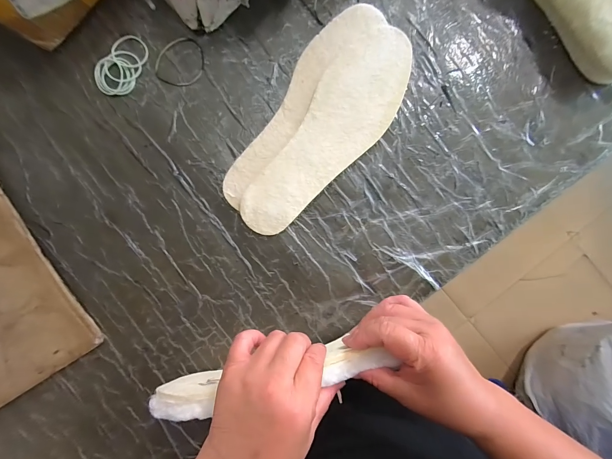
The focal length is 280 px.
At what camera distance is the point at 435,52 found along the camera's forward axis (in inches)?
13.03

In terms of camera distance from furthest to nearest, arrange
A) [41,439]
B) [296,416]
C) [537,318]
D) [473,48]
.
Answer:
[537,318]
[41,439]
[473,48]
[296,416]

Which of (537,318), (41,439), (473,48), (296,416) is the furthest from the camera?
(537,318)

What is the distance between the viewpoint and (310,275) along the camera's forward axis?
1.135 feet

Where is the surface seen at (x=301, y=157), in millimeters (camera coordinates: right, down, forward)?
(-5, -85, 333)

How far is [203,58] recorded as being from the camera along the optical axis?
346 millimetres

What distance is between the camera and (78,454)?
1.193 ft

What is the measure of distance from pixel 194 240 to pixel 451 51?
38.3 centimetres

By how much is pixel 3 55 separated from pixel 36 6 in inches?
4.36

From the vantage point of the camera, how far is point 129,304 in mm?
359

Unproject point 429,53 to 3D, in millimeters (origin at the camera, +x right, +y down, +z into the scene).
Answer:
(145, -207, 331)

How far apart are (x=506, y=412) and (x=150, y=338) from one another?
0.38 meters

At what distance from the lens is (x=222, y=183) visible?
34.6 centimetres

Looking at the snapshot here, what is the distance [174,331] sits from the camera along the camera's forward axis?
35.6 centimetres

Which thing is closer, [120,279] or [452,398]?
[452,398]

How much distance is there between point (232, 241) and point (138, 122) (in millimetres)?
189

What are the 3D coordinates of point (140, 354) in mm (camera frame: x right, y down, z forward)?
(-210, 159, 359)

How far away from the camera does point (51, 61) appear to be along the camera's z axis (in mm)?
355

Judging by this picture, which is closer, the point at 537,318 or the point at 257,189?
the point at 257,189

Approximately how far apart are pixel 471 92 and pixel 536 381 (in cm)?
111.2

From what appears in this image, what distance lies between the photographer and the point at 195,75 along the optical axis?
1.137 ft

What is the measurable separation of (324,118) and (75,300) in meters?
0.38

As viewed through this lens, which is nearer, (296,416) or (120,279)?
(296,416)
